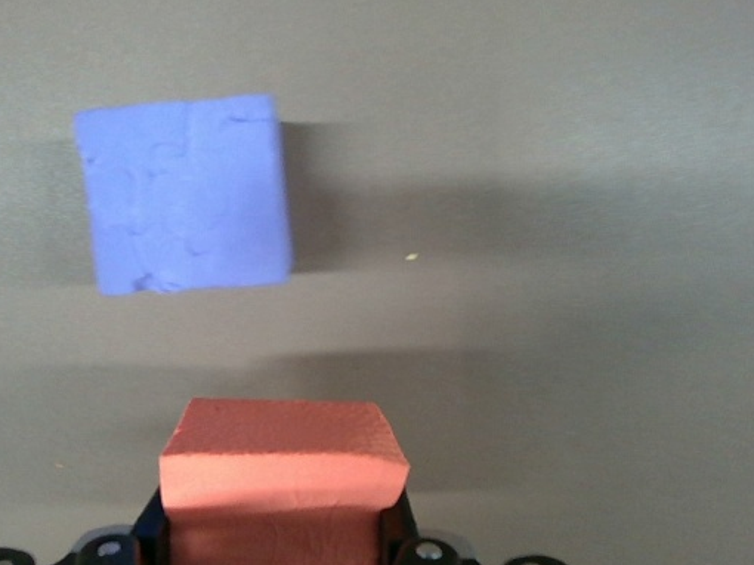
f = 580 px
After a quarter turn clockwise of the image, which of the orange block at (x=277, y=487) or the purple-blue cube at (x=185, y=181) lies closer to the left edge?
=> the orange block
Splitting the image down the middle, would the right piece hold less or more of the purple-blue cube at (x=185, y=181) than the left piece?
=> less
